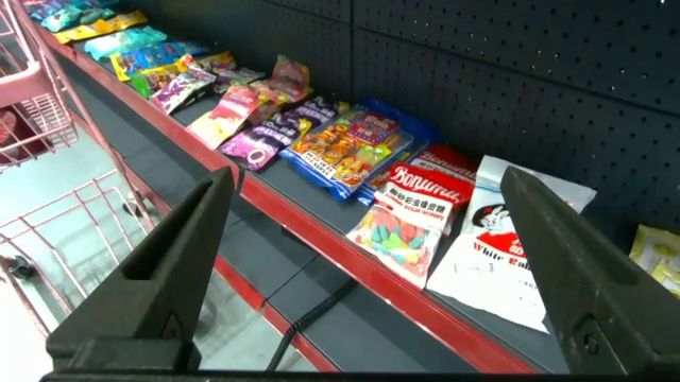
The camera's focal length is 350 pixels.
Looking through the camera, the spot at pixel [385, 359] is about 78.7 centimeters away.
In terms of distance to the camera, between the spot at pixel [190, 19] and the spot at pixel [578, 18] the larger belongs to the spot at pixel [190, 19].
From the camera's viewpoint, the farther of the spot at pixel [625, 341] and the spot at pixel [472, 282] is the spot at pixel [472, 282].
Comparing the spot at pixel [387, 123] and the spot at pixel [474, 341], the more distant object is the spot at pixel [387, 123].
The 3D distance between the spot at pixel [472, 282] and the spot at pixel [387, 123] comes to 33.3 centimeters.
